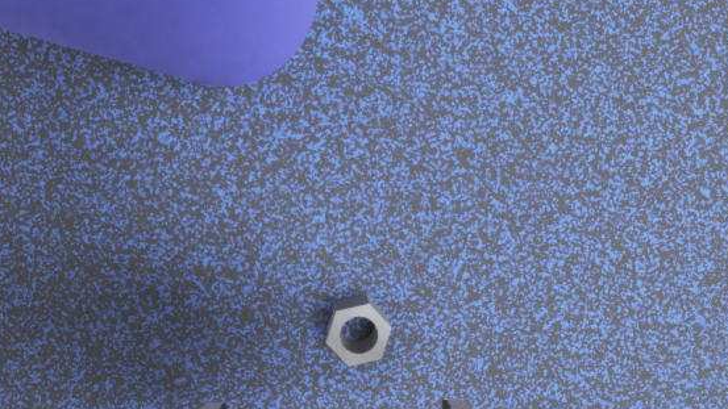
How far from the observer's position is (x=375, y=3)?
0.135m

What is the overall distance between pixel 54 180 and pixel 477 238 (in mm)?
146

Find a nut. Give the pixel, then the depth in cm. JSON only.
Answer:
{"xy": [364, 346], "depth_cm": 13.7}

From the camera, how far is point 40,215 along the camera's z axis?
13.1 cm

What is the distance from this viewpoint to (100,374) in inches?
5.38

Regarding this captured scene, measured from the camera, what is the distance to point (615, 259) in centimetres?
14.8

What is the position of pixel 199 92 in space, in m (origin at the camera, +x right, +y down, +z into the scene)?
(-0.055, -0.037, 0.132)

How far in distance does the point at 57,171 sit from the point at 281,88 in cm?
8.0

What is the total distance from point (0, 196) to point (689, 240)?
240 millimetres

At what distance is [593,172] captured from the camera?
14.5cm

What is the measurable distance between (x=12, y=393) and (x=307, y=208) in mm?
122

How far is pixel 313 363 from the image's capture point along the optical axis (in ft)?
0.466

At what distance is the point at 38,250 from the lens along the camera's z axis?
0.132m

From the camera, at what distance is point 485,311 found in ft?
0.477

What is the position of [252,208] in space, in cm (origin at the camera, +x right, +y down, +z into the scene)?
(-3.9, 0.1, 13.7)
